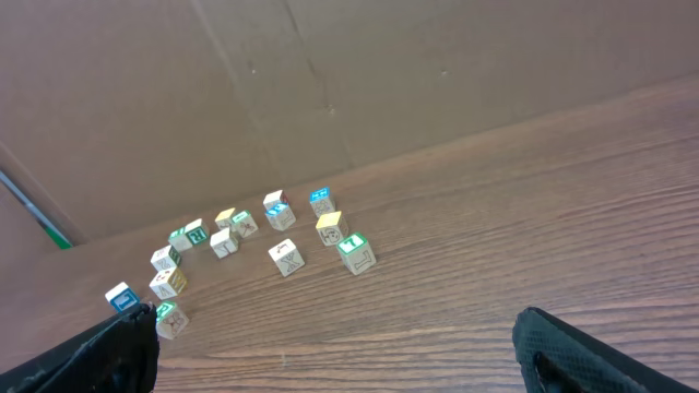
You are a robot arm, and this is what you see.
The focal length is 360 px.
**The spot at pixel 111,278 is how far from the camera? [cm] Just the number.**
63.8

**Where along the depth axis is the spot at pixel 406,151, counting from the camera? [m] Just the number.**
0.622

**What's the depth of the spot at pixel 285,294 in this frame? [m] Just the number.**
0.411

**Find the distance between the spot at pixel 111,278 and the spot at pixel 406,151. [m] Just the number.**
0.579

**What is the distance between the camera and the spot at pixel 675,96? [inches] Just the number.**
18.0

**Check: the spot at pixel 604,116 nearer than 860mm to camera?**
yes

